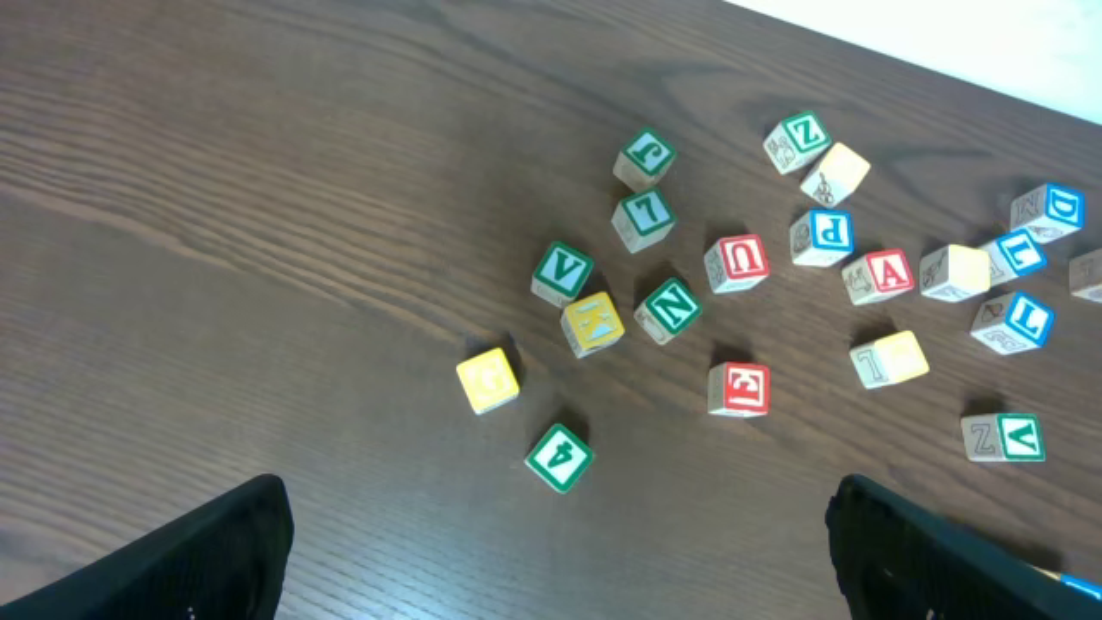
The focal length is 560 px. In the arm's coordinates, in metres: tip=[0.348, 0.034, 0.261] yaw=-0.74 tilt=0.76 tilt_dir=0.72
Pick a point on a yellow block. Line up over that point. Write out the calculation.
Yellow block: pixel (491, 388)
Going straight down, the gripper lands at: (504, 489)
Offset right in the image ≈ -0.011 m
Offset up in the image ≈ 0.059 m
Image right, in the arm's axes = (cos(yaw), sin(yaw)) = (cos(-0.74), sin(-0.74)) = (0.738, -0.674)
Image up, in the arm's axes = (-sin(yaw), cos(yaw)) = (0.674, 0.738)
Move = offset right · image right + offset up · image up = -0.011 · (0.738, -0.674) + 0.059 · (0.674, 0.738) = (0.032, 0.051) m
New position = tip + move = (0.348, 0.034) + (0.032, 0.051) = (0.380, 0.085) m
Distance to move = √(0.032² + 0.051²) = 0.060 m
Lined up before the move (within 0.02 m)? 0.060 ≥ 0.02, so no
